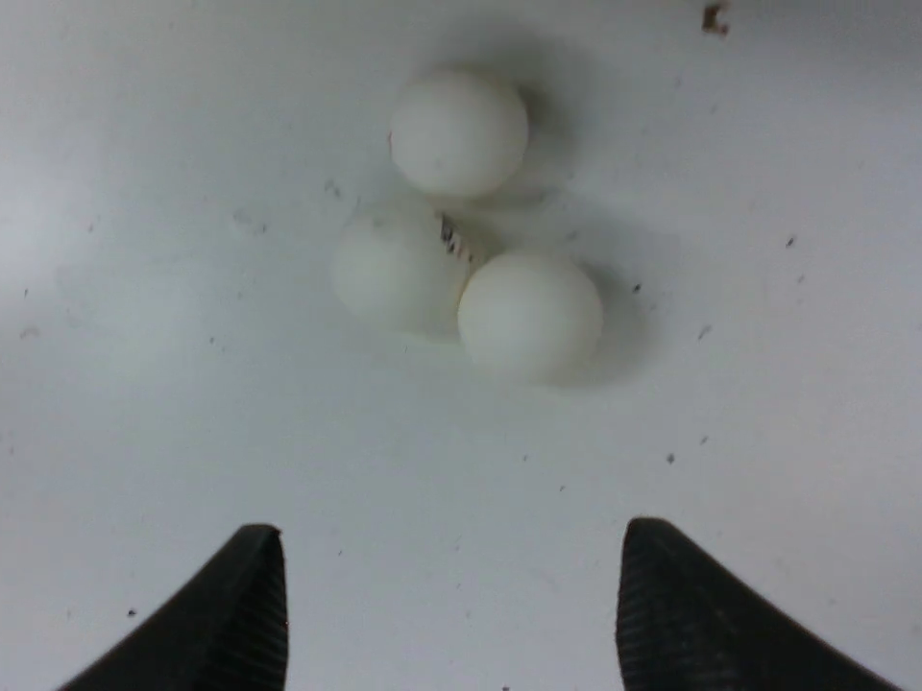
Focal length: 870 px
Q1. Could a parallel gripper set to 2cm close around the ball located at (459, 126)? (Y/N)
A1. N.

Q2. Camera distance of the ball located at (459, 126)?
A2. 23cm.

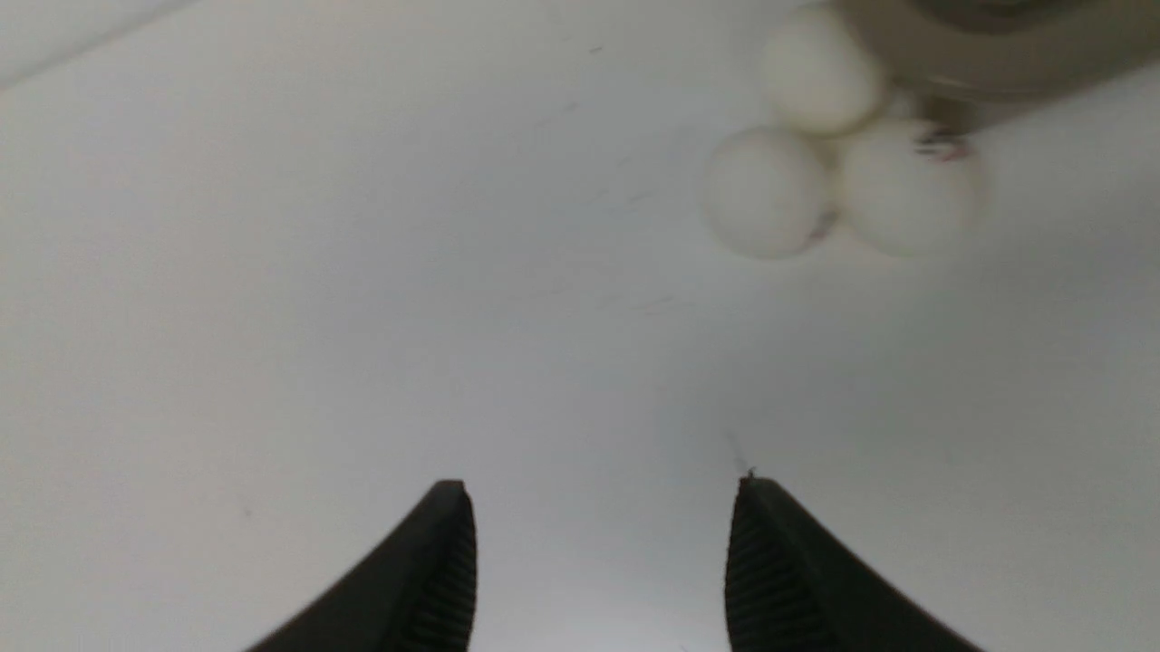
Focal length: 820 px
Q3. Camera distance of the ball located at (767, 184)?
A3. 24cm.

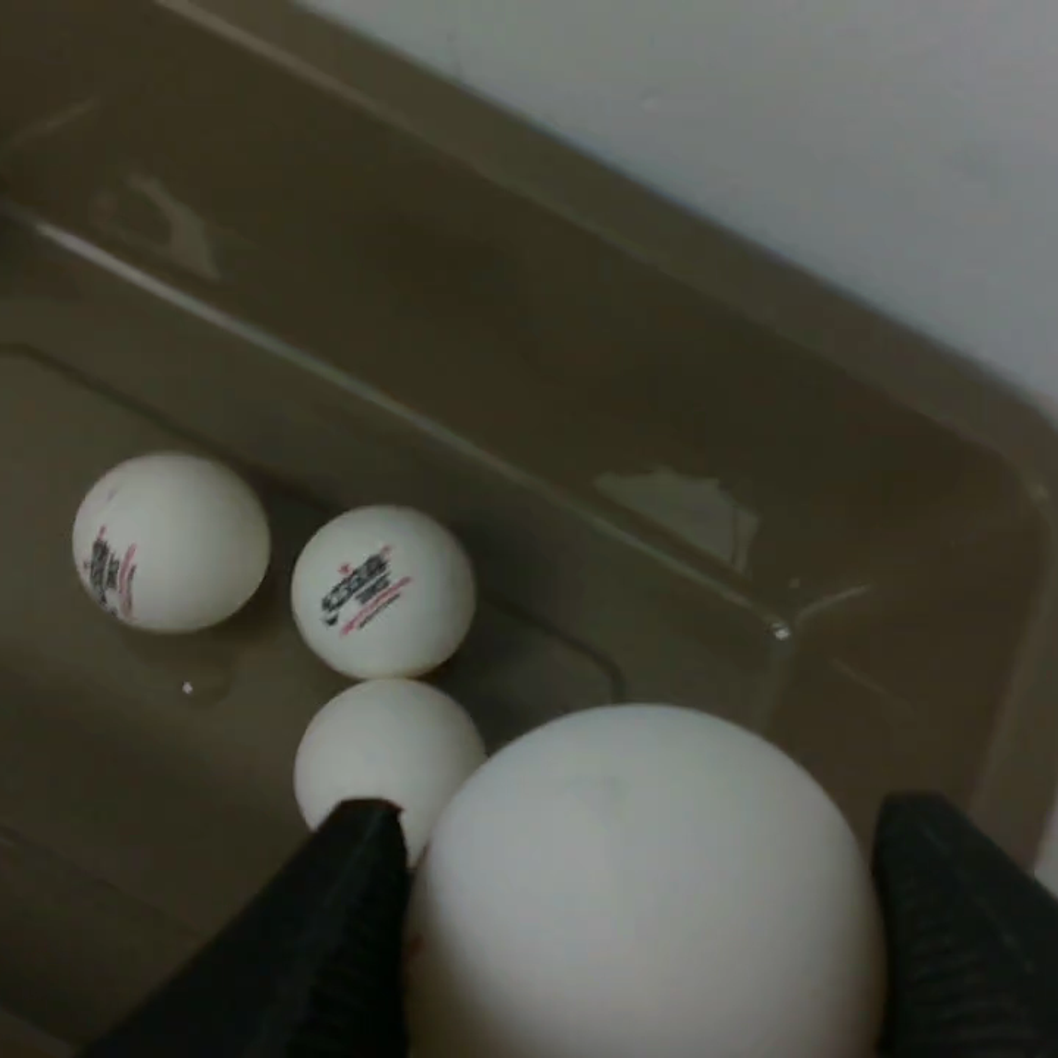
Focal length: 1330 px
Q4. Camera distance of the ball located at (169, 519)?
A4. 28cm.

